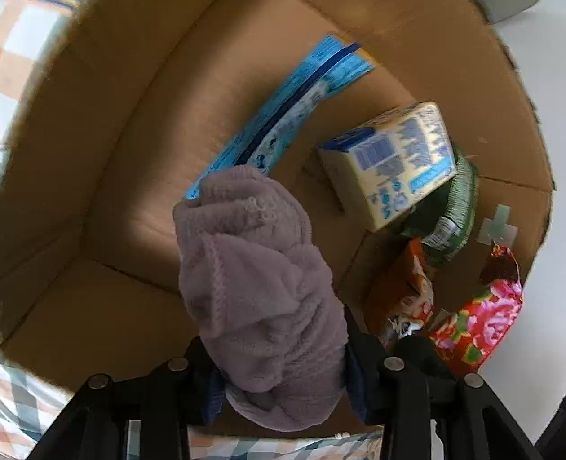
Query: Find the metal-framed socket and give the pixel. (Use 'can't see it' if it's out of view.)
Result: can't see it
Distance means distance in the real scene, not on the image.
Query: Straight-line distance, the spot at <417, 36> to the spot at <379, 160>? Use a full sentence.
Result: The distance from the spot at <417, 36> to the spot at <379, 160> is 10.3 centimetres.
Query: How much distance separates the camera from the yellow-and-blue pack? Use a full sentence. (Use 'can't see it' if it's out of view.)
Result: The image puts the yellow-and-blue pack at a depth of 17.4 centimetres.
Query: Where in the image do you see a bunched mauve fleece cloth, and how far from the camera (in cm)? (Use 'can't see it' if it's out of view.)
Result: <258, 283>, 7.4 centimetres
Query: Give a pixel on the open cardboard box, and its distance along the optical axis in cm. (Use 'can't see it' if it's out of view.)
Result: <109, 122>, 11.4 centimetres
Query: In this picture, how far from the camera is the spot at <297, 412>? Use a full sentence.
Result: Looking through the camera, the spot at <297, 412> is about 8.2 centimetres away.
